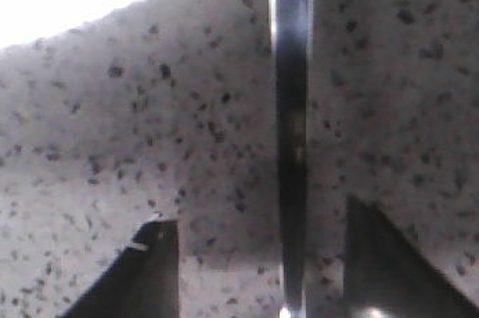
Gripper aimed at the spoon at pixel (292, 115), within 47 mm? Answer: Yes.
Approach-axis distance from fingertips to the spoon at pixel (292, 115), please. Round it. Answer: 2 cm.
